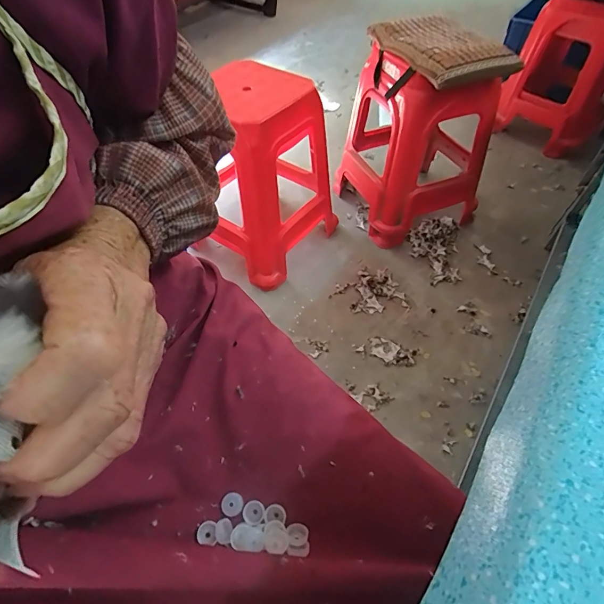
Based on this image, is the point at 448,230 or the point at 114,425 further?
the point at 448,230

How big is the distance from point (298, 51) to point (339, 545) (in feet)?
8.642

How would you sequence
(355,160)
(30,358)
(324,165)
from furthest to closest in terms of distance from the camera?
(355,160), (324,165), (30,358)

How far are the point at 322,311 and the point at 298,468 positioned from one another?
840 millimetres

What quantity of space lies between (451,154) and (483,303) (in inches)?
23.25

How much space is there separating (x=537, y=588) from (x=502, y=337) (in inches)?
42.25

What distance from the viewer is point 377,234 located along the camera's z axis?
130.8cm

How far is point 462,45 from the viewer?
0.981m

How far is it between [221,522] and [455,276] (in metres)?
1.096

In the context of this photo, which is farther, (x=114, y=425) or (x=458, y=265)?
(x=458, y=265)

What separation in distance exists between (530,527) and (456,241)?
4.189ft

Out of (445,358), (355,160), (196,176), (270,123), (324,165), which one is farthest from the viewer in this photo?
(355,160)

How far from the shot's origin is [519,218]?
135.9 cm

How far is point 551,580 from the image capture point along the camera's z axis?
0.433 feet

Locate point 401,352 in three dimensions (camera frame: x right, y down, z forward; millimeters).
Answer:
(268, 135, 1056)

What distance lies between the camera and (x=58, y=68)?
0.579ft

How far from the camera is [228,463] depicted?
1.050ft

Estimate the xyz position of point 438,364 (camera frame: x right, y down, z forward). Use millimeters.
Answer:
(361, 163, 1039)

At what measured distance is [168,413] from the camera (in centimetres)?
30.6

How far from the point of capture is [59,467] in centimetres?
13.2

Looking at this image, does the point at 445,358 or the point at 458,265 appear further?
the point at 458,265

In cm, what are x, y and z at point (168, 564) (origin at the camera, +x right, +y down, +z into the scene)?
(-8.2, 16.0, 24.1)

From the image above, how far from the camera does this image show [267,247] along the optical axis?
3.595 ft
